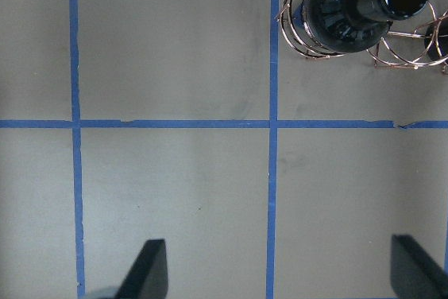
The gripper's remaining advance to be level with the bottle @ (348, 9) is 12 centimetres.
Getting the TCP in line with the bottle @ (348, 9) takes 6 centimetres right and 12 centimetres up.
